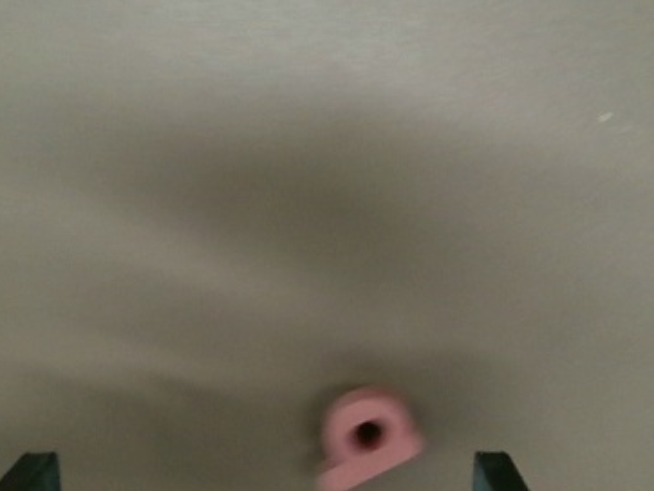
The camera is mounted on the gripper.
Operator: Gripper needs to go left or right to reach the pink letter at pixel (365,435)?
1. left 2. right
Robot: 2
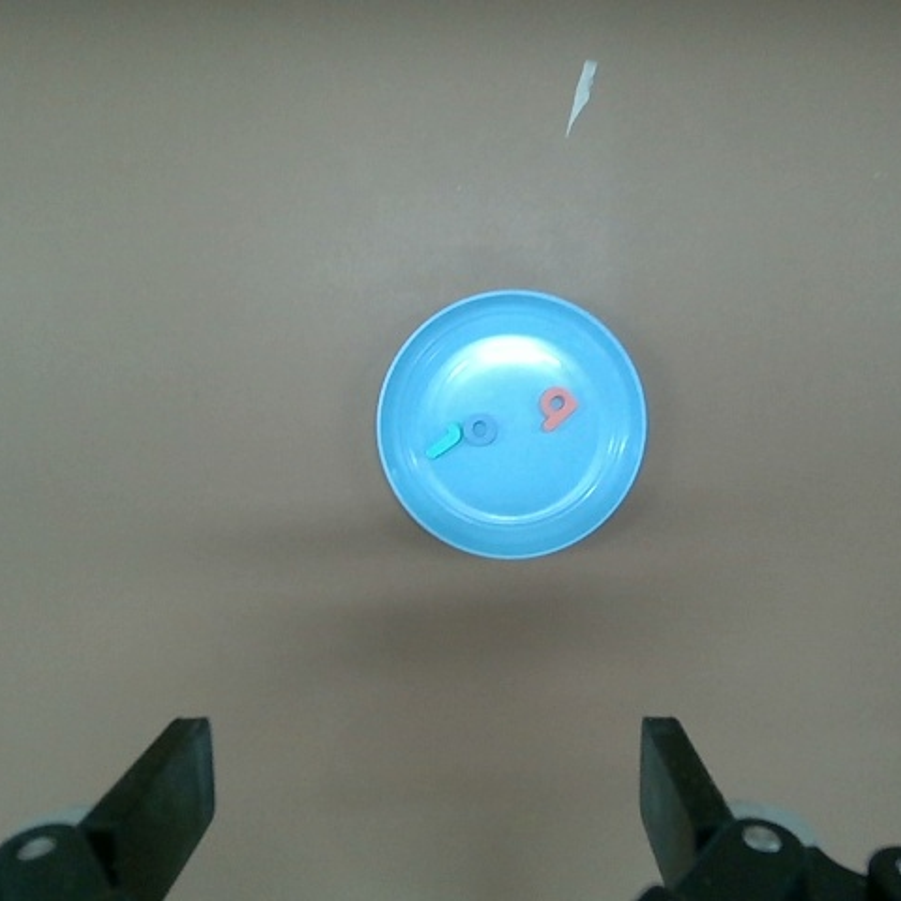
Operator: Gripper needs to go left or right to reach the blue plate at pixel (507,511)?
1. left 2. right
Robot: 2
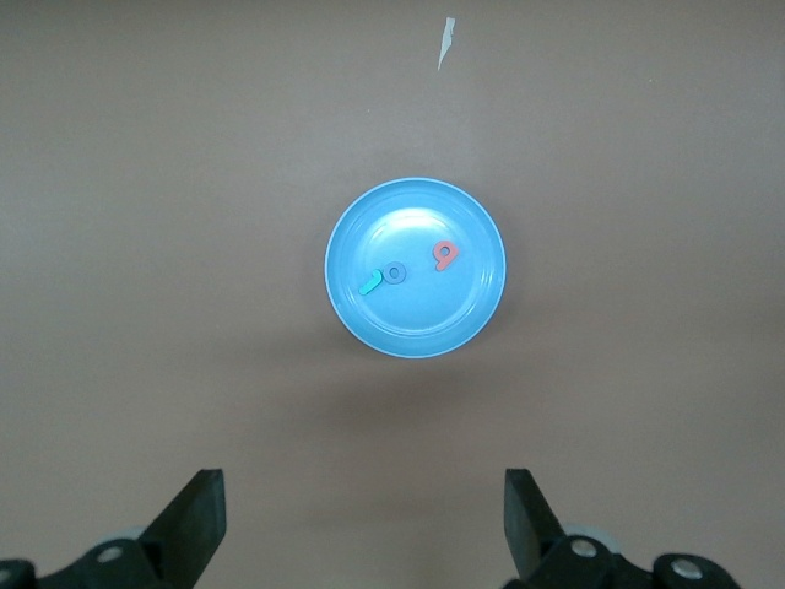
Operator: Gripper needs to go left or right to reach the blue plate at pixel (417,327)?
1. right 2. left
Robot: 1
